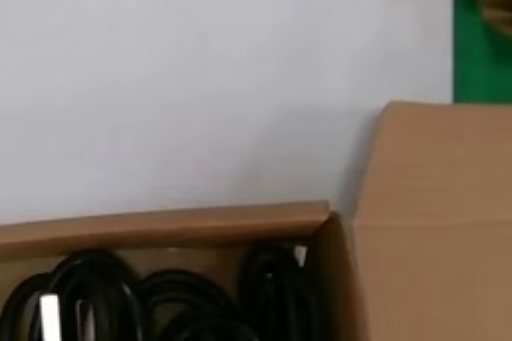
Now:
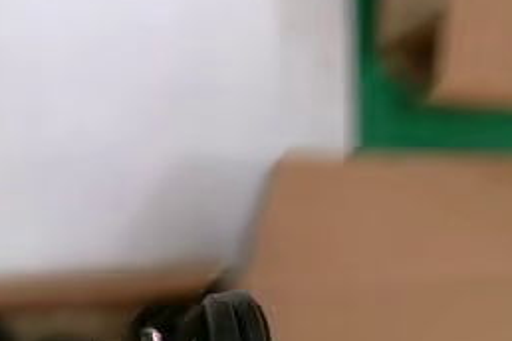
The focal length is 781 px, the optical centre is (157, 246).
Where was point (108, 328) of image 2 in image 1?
[221, 262]
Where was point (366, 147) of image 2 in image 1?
[464, 100]
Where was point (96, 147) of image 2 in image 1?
[206, 96]
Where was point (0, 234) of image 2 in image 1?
[118, 176]
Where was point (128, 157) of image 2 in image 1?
[236, 105]
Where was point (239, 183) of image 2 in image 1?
[340, 131]
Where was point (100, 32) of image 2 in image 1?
out of view
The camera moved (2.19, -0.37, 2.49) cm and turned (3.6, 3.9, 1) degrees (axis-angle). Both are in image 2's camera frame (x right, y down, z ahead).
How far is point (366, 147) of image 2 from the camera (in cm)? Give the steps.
In image 1: (464, 100)
Lens distortion: small
With the camera's turn undone = (464, 100) rotated by (-3.6, -3.9, -1) degrees = (399, 148)
Parallax in x = 399 − 366 = 33 px
Pixels from centre = 399 − 157 = 242 px
Depth = (focal length × move right − pixels from centre × move ahead) ÷ parallax = (781 × 2.19 − 242 × 2.49) ÷ 33 = (1710.39 − 602.58) ÷ 33 = 1107.81 ÷ 33 = 33.6 cm
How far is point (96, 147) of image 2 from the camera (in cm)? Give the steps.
In image 1: (206, 96)
Lens distortion: small
With the camera's turn undone = (206, 96) rotated by (-3.6, -3.9, -1) degrees = (150, 146)
Parallax in x = 150 − 96 = 54 px
Pixels from centre = 150 − 157 = -7 px
Depth = (focal length × move right − pixels from centre × move ahead) ÷ parallax = (781 × 2.19 − (-7) × 2.49) ÷ 54 = (1710.39 − (-17.43)) ÷ 54 = 1727.82 ÷ 54 = 32.0 cm
